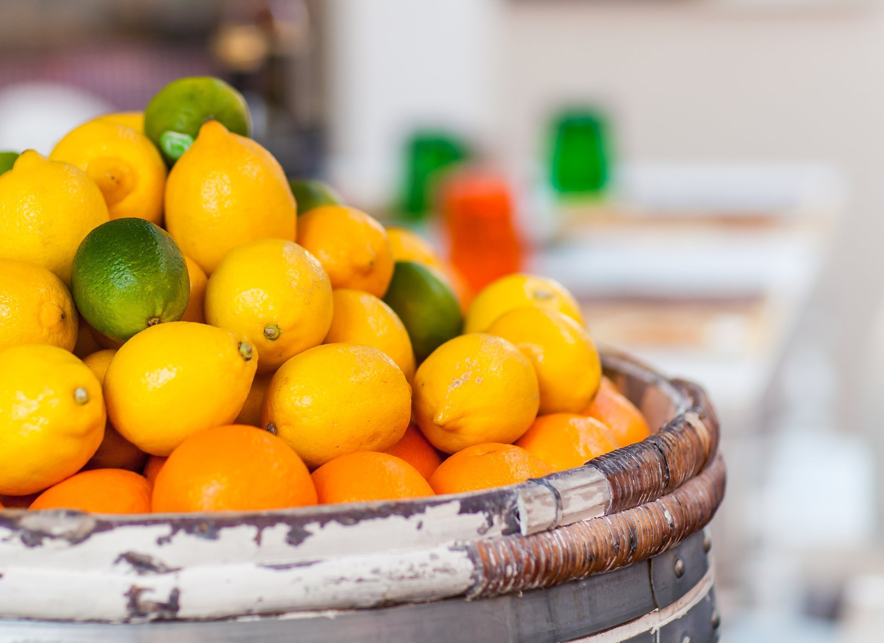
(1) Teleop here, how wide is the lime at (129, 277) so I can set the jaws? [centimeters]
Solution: Roughly 5.5 centimeters.
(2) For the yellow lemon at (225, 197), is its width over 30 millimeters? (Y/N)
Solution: Y.
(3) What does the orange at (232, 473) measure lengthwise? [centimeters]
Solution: Roughly 6.7 centimeters.
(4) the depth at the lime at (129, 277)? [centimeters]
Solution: Roughly 71.3 centimeters.
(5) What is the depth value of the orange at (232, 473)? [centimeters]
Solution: Roughly 65.5 centimeters.
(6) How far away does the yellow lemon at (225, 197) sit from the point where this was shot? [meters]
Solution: Roughly 0.781 meters.
